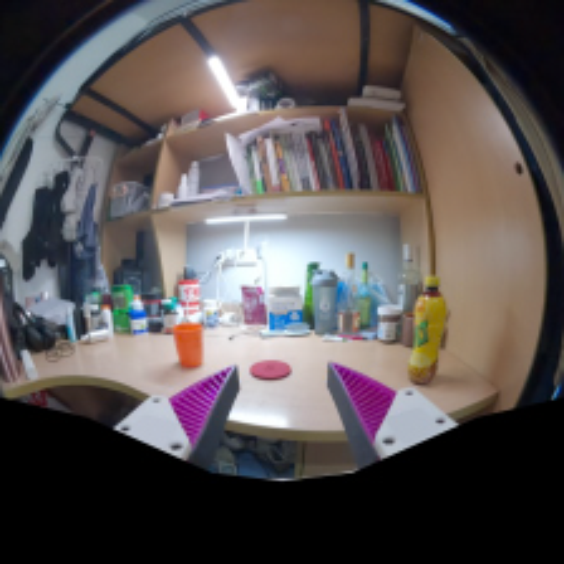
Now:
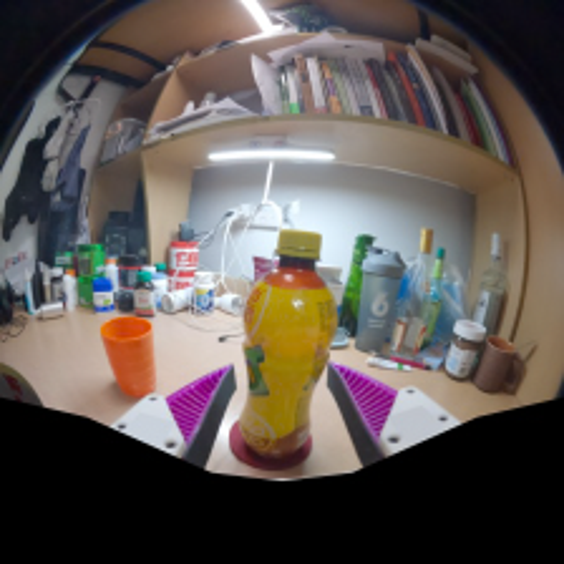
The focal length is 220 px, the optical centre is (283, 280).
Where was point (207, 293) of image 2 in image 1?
[213, 313]
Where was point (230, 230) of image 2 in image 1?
[221, 269]
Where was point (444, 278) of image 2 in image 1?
[370, 281]
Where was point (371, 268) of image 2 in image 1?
[316, 282]
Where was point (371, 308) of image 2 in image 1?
[319, 307]
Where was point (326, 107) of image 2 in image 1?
[279, 184]
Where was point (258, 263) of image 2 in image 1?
[244, 290]
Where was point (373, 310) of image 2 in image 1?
[321, 308]
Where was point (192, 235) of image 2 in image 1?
[193, 274]
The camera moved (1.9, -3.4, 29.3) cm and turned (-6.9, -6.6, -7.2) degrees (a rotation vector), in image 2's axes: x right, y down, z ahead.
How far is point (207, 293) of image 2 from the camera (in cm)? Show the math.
Match in image 1: (213, 313)
Lens distortion: small
Corrected for the turn = (213, 313) rotated by (6.9, 6.6, 7.2) degrees = (239, 279)
Shift in x = 239 - 207 = 32 px
Pixels from centre = 239 - 283 = -44 px
Depth = (focal length · move right - pixels from centre · move ahead) / shift = (220 · 1.9 - (-44) · 29.3) / 32 = (418 - (-1289.2)) / 32 = 1707.2 / 32 = 53.4 cm
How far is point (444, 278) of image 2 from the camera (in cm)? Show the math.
Match in image 1: (370, 281)
Lens distortion: too large to triangulate
Estimated depth ≈ 42.3 cm
